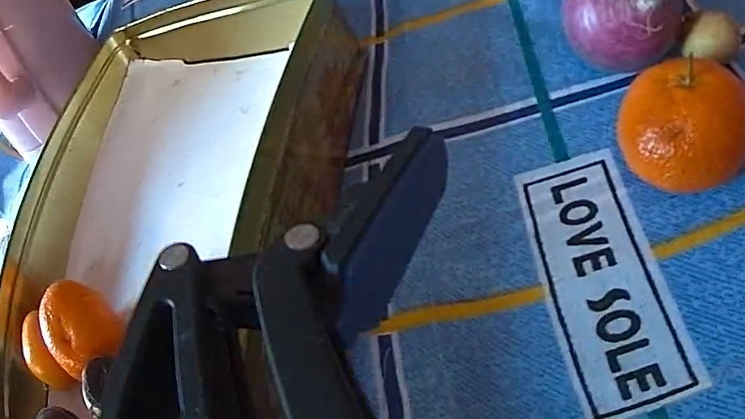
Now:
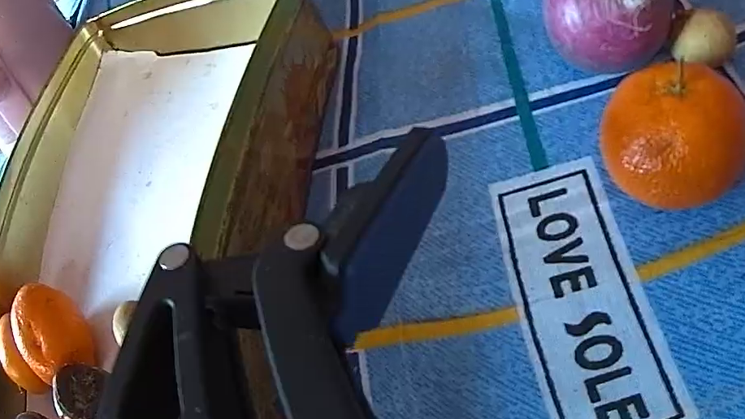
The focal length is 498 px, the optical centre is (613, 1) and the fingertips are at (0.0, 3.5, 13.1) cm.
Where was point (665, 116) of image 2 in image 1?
[677, 106]
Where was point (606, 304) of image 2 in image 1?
[625, 282]
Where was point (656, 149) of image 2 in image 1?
[669, 135]
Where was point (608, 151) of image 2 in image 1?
[625, 141]
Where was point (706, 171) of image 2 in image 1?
[715, 157]
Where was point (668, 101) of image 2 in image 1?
[679, 92]
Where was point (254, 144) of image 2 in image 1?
[292, 142]
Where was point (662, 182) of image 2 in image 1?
[675, 166]
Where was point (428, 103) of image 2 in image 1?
[455, 103]
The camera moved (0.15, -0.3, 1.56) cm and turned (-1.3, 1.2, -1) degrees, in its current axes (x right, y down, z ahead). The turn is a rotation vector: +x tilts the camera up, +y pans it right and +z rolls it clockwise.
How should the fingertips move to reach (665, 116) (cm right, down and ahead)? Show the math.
Match in image 1: (677, 106)
Lens distortion: small
With the camera's turn undone = (677, 106) rotated by (1.3, -1.2, 1) degrees = (664, 95)
Shift in y = 95 - 116 = -21 px
Pixels from centre = 95 - 1 = 94 px
Depth = (focal length * move down - pixels from centre * move ahead) / shift = (498 * (-0.3) - 94 * 1.56) / (-21) = (-149.4 - 146.64) / (-21) = -296.04 / (-21) = 14.1 cm
Right of the camera = (x - centre x) * depth / focal length = (665 - 613) * 14.1 / 498 = 1.5 cm
Down from the camera = (y - centre y) * depth / focal length = (116 - 1) * 14.1 / 498 = 3.3 cm
From the fingertips = (right, down, depth) - fingertips = (1.5, 3.3, 14.1) - (0.0, 3.5, 13.1) = (1.5, -0.2, 1.0) cm
Is that point where the fingertips would close? maybe
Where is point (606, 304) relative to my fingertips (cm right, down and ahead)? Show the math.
Match in image 1: (625, 282)
Lens distortion: too large to triangulate
Depth by eye ~ 12.4 cm
Right of the camera ~ -0.2 cm
Down from the camera ~ 8.7 cm
From the fingertips = (right, down, depth) - fingertips = (-0.2, 8.7, 12.4) - (0.0, 3.5, 13.1) = (-0.2, 5.2, -0.7) cm
Is that point where the fingertips would close? no
